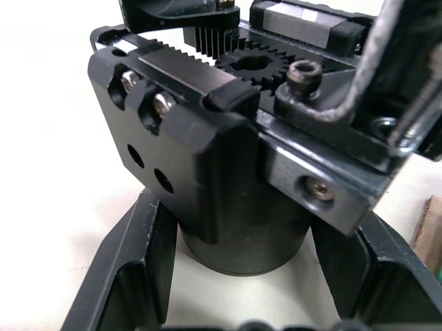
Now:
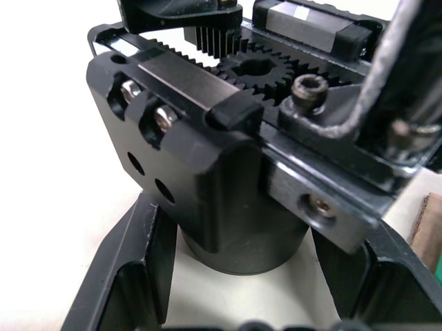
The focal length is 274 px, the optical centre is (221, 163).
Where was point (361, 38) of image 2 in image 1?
[355, 33]
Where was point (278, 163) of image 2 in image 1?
[275, 146]
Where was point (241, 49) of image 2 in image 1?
[239, 47]
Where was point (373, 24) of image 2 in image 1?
[367, 21]
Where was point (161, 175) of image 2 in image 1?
[160, 164]
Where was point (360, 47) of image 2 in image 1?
[354, 42]
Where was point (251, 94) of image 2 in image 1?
[248, 84]
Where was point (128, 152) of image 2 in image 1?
[128, 145]
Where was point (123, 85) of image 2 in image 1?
[124, 75]
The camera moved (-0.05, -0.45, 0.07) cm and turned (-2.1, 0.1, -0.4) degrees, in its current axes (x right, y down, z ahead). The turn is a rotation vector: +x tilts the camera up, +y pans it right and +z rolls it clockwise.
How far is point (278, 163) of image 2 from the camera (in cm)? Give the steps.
Match in image 1: (275, 146)
Lens distortion: small
Corrected for the turn = (275, 146) rotated by (2.1, -0.1, 0.4) degrees = (275, 136)
Parallax in y = 136 - 163 = -27 px
Pixels from centre = 136 - 163 = -27 px
Depth = (focal length * move down - pixels from centre * move ahead) / parallax = (274 * (-0.45) - (-27) * 0.07) / (-27) = (-123.3 - (-1.89)) / (-27) = -121.41 / (-27) = 4.5 cm
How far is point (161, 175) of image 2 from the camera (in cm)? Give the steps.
Match in image 1: (160, 164)
Lens distortion: small
Corrected for the turn = (160, 164) rotated by (2.1, -0.1, 0.4) degrees = (159, 154)
Parallax in y = 154 - 175 = -21 px
Pixels from centre = 154 - 163 = -9 px
Depth = (focal length * move down - pixels from centre * move ahead) / parallax = (274 * (-0.45) - (-9) * 0.07) / (-21) = (-123.3 - (-0.63)) / (-21) = -122.67 / (-21) = 5.8 cm
